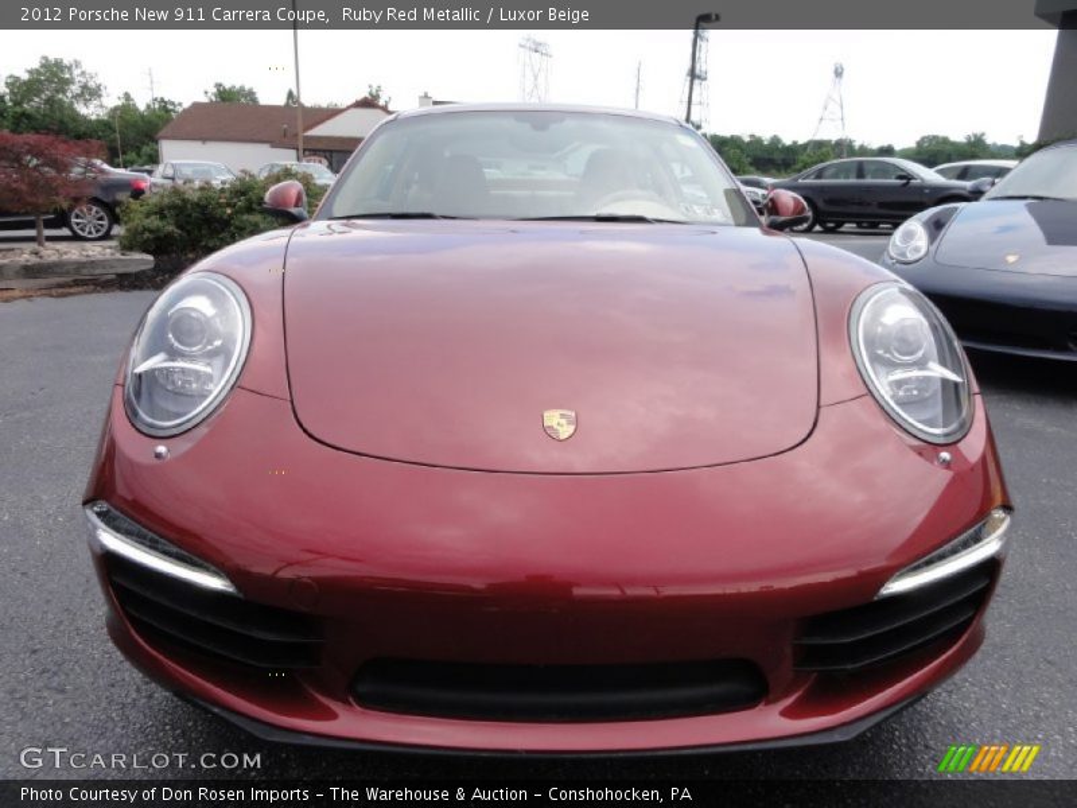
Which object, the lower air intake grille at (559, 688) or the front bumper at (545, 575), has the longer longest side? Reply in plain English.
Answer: In the comparison of the lower air intake grille at (559, 688) and the front bumper at (545, 575), the larger is the front bumper.
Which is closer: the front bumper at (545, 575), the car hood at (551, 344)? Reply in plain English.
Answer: Measured from the camera, the closer of the front bumper at (545, 575) and the car hood at (551, 344) is the front bumper.
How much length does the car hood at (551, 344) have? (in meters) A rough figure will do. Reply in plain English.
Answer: The overall length of the car hood at (551, 344) works out to 1.1 meters.
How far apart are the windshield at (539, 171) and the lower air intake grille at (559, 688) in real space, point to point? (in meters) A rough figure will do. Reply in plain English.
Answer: The lower air intake grille at (559, 688) lies at a distance from the windshield at (539, 171) of about 2.1 meters.
